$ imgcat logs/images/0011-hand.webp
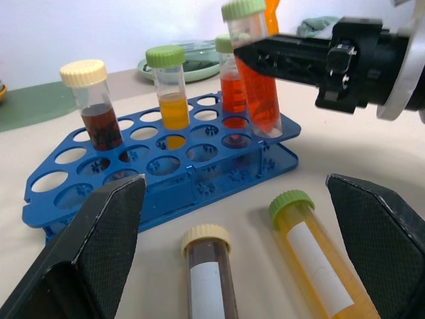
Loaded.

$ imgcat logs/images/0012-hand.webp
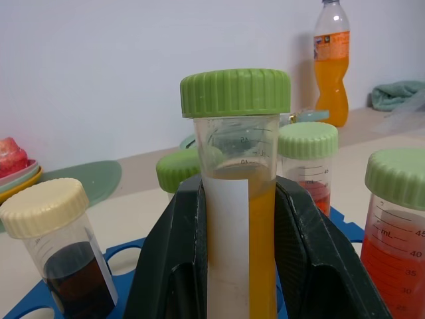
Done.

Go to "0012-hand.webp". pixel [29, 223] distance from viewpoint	4 in
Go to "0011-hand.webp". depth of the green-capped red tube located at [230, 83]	11 in
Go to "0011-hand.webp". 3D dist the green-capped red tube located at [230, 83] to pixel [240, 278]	7 in
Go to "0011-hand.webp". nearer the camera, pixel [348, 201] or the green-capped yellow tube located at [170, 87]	pixel [348, 201]
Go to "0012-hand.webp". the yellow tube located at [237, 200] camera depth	3 in
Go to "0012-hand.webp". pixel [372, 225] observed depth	4 in
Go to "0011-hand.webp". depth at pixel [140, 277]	7 in
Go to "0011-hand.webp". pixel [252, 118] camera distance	9 in
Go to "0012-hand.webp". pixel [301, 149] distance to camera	5 in
